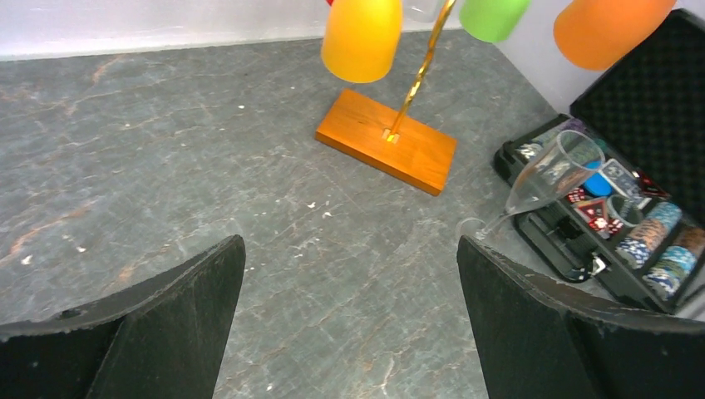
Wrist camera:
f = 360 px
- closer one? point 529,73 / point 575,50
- Point 575,50.
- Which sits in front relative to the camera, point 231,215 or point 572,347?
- Point 572,347.
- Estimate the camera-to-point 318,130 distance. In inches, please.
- 21.5 inches.
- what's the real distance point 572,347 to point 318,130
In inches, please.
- 19.8 inches.
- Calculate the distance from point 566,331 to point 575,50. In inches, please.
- 16.3 inches.
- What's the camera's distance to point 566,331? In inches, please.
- 2.9 inches.
